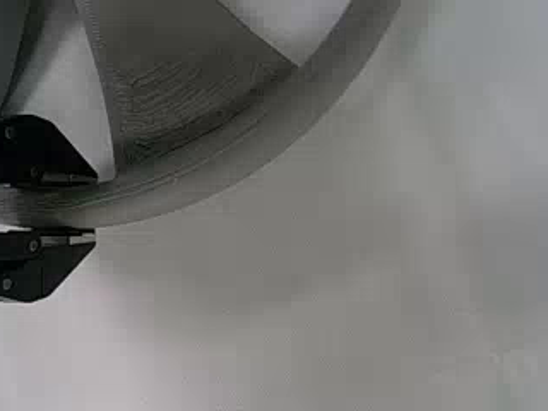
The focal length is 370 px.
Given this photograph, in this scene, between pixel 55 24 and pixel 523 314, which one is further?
pixel 55 24

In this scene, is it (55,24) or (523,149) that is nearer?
(523,149)

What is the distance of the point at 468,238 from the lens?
0.543 ft

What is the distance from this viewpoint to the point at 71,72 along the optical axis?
18.4 cm

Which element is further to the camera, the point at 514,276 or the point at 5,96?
the point at 5,96

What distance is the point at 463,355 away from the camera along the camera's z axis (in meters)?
0.164

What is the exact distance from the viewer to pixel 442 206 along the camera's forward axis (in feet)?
0.547

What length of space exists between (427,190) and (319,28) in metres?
0.088

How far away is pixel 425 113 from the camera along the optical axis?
0.553ft

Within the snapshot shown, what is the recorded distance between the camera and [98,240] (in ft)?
0.575

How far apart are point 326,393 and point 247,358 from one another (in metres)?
0.038

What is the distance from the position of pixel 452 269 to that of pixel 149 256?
5.40 inches

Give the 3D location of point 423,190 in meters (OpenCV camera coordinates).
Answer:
(0.065, -0.006, 0.167)

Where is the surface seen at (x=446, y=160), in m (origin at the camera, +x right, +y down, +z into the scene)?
(0.075, -0.020, 0.167)

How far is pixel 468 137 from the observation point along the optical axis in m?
0.167

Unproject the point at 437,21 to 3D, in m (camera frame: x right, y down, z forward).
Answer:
(0.072, -0.082, 0.170)

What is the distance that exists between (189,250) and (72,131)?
0.088 meters

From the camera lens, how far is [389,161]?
0.169m

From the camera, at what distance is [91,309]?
0.573 feet

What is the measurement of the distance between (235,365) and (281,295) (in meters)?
0.039

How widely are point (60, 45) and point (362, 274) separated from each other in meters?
0.191
